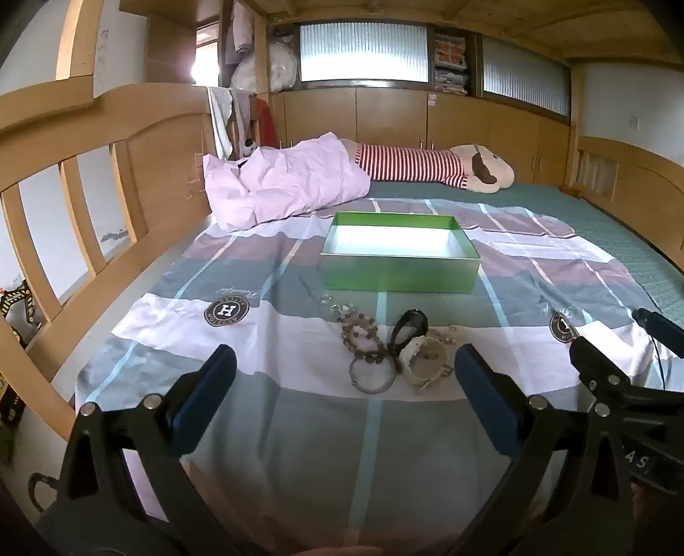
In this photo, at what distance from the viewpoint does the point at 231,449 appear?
22.2 cm

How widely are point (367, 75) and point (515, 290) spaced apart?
4.362 ft

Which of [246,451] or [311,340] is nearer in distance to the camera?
[246,451]

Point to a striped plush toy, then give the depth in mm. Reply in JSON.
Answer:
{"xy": [435, 166], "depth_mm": 1093}

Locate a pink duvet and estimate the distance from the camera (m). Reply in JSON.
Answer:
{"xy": [283, 186], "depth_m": 0.747}

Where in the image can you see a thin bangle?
[373, 374]

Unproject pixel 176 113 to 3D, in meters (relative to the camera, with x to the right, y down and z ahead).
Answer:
(-0.445, -0.434, 0.506)

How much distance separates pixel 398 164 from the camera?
1111 mm

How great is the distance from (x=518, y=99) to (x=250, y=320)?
1778 mm

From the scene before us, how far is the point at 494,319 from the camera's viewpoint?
381mm

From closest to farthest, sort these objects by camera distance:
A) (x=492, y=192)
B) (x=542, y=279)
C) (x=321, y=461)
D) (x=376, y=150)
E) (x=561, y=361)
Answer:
1. (x=321, y=461)
2. (x=561, y=361)
3. (x=542, y=279)
4. (x=492, y=192)
5. (x=376, y=150)

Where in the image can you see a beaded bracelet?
(360,331)

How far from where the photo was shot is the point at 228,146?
0.793 metres

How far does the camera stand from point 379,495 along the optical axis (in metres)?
0.186

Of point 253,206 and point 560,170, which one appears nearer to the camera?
point 253,206

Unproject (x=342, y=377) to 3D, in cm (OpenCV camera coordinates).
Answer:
(0.0, 12.3, 31.2)

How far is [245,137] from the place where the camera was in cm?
90.4

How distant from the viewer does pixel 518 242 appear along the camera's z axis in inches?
24.09

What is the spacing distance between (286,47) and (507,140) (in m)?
1.367

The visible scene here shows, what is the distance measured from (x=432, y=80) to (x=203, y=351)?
5.218ft

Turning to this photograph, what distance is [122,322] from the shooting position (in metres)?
0.372

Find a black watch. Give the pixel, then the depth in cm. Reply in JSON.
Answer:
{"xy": [409, 327], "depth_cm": 38.2}

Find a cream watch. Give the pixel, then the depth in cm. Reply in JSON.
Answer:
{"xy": [424, 359], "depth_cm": 32.9}
